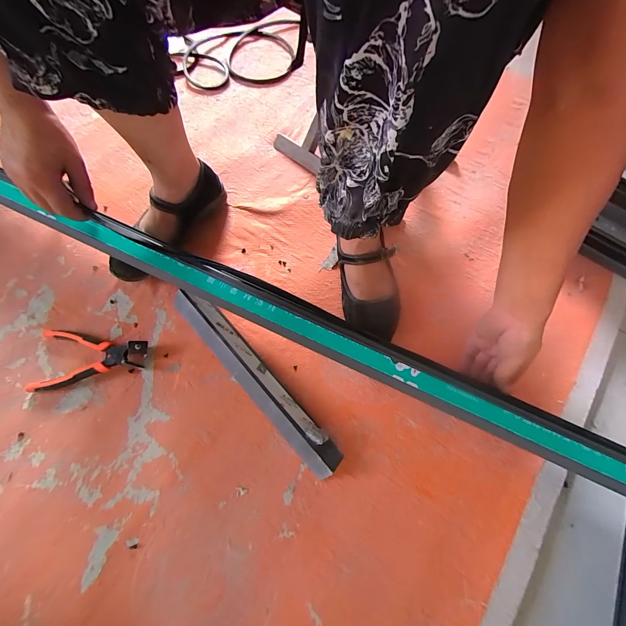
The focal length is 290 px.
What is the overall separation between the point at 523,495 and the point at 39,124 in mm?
759

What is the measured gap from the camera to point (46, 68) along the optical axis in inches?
10.11

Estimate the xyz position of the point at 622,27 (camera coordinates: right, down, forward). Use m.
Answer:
(0.190, -0.176, 0.188)

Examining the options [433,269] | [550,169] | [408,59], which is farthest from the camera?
[433,269]

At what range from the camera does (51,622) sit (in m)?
0.334

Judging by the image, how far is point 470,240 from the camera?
57.0cm

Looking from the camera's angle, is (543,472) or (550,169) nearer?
(550,169)

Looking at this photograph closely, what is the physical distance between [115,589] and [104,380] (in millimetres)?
260

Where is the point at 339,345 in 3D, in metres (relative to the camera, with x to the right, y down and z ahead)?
(0.034, 0.042, 0.377)

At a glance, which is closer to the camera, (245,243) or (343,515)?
(343,515)

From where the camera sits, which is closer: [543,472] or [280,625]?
[280,625]

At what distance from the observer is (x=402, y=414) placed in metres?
0.450

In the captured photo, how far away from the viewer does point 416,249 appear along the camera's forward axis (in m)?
0.560

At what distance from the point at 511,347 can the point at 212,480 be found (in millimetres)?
432

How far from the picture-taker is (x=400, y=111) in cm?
16.8

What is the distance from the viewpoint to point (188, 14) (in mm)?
303

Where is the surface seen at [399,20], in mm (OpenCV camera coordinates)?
(40, -137, 139)

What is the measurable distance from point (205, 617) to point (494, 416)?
0.424m

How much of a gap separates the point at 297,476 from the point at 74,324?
42.1 cm

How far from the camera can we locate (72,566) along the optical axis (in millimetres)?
350

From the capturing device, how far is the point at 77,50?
0.235m

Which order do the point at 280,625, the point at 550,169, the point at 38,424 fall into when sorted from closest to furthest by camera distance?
1. the point at 550,169
2. the point at 280,625
3. the point at 38,424

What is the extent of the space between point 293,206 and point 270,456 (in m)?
0.444
